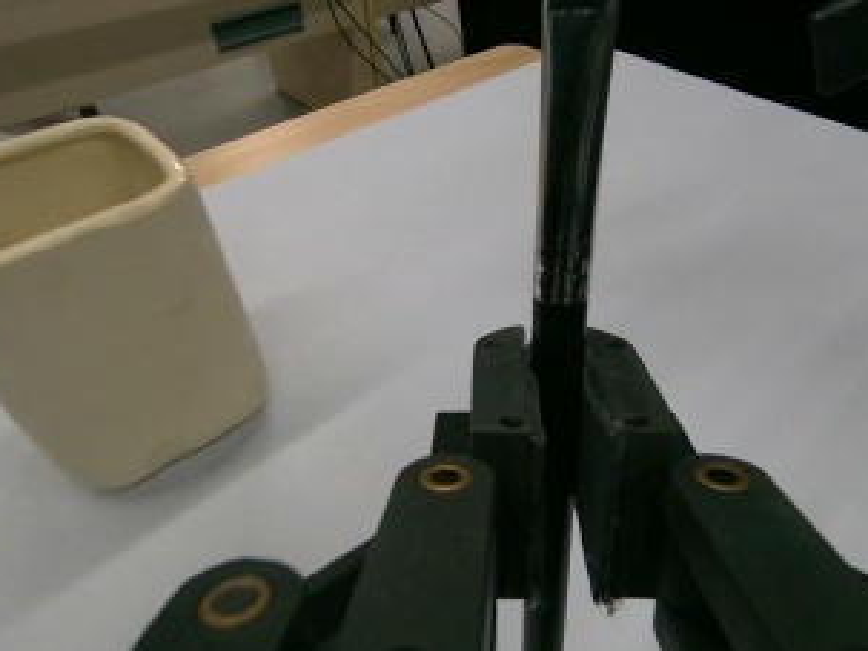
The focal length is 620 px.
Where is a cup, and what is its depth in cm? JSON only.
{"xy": [47, 239], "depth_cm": 16.9}
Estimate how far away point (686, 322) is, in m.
0.297
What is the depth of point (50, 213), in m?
0.230
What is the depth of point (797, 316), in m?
0.297
